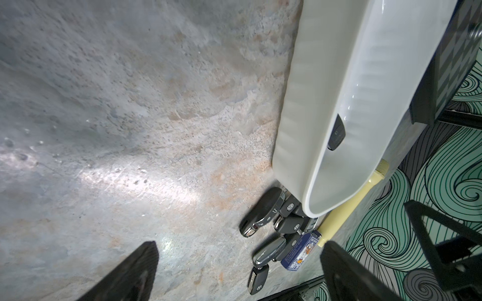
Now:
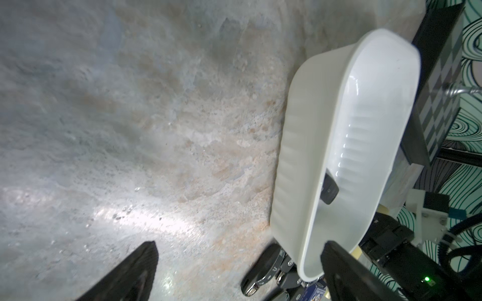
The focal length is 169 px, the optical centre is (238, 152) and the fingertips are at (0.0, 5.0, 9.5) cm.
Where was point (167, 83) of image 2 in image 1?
out of view
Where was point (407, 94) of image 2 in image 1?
[444, 8]
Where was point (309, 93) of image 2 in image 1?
out of view
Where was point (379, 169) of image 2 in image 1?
[392, 110]
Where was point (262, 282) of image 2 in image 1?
[261, 223]
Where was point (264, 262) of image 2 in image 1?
[264, 204]
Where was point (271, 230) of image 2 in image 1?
[273, 171]
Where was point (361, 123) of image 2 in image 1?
[379, 54]
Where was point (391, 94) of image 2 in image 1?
[424, 10]
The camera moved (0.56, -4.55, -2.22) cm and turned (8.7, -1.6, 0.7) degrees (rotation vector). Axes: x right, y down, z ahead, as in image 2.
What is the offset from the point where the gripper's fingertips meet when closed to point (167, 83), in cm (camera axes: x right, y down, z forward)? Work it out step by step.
Same point in image 1: out of view, so can't triangulate
Estimated depth ≈ 12.1 cm
Right of the camera ≈ -5.1 cm
Down from the camera ≈ -4.7 cm
From the fingertips = (right, down, depth) − fingertips = (-5.1, -4.7, 12.1) − (0.0, 5.0, 9.5) = (-5.1, -9.7, 2.6) cm
Between the fingers? no
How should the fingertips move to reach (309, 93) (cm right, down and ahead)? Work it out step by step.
Same point in image 1: out of view, so can't triangulate
Estimated depth ≈ 15.2 cm
Right of the camera ≈ 6.4 cm
Down from the camera ≈ -5.0 cm
From the fingertips = (right, down, depth) − fingertips = (6.4, -5.0, 15.2) − (0.0, 5.0, 9.5) = (6.4, -10.0, 5.7) cm
Between the fingers? no
